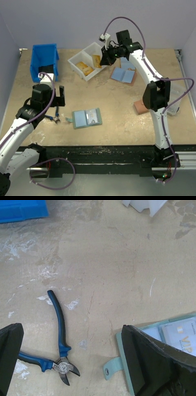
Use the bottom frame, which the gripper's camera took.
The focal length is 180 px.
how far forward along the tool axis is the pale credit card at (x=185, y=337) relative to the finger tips 6.7 cm
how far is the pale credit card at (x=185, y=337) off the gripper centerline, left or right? right 18.1 cm
